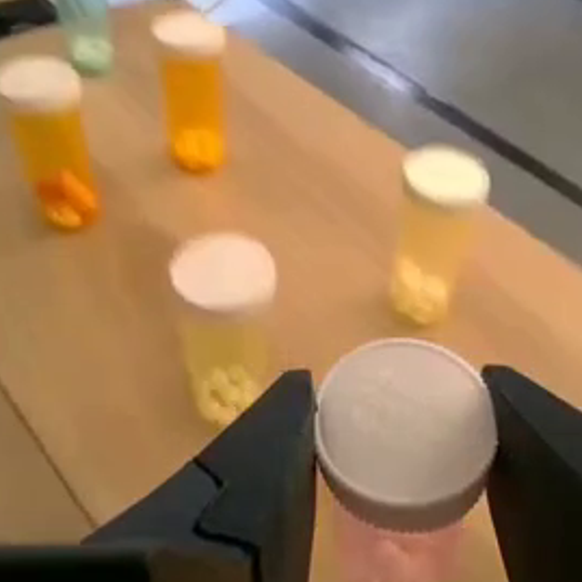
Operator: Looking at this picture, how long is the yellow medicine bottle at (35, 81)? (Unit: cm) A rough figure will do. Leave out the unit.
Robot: 6
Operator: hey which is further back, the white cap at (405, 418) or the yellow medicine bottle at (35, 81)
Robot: yellow medicine bottle
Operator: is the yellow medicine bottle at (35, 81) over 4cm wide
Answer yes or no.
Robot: no
